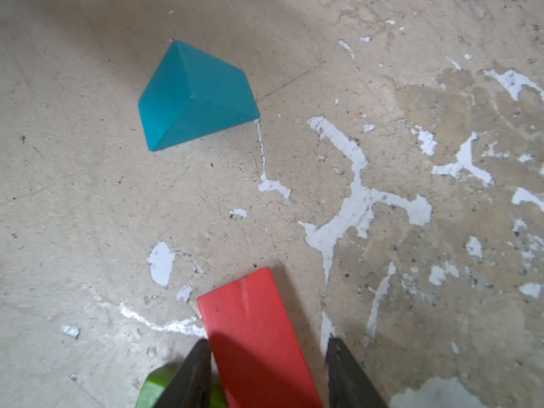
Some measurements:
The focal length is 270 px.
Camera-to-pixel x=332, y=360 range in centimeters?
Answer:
8.7
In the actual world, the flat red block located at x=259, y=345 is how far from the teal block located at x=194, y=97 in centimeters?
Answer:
9.3
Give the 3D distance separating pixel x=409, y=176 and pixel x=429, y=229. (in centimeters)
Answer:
2.5
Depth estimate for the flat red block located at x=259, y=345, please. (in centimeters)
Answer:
9.7
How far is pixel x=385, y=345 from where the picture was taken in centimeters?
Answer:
11.2
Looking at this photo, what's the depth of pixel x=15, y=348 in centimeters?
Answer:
11.0
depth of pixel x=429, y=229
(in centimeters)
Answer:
12.5
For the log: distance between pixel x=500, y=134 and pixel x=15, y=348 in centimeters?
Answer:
23.8
